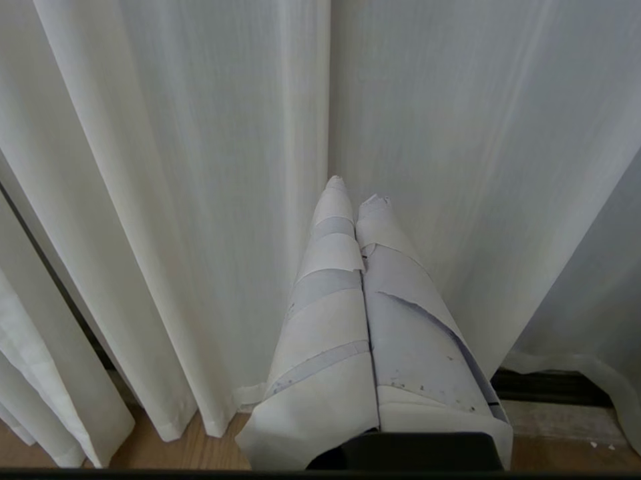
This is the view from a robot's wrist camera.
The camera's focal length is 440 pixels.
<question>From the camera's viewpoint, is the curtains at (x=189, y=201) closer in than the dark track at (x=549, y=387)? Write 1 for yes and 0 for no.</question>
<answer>1</answer>
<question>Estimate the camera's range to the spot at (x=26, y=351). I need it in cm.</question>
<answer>63.7 centimetres or so.</answer>
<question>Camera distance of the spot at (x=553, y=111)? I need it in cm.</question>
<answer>48.7 centimetres from the camera.</answer>
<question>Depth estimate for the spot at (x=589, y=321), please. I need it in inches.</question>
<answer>The spot at (x=589, y=321) sits about 33.7 inches away.</answer>
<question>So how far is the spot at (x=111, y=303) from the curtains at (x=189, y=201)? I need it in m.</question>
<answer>approx 0.209 metres</answer>
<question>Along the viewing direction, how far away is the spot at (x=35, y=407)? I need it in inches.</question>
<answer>The camera is 29.6 inches from the spot at (x=35, y=407).</answer>
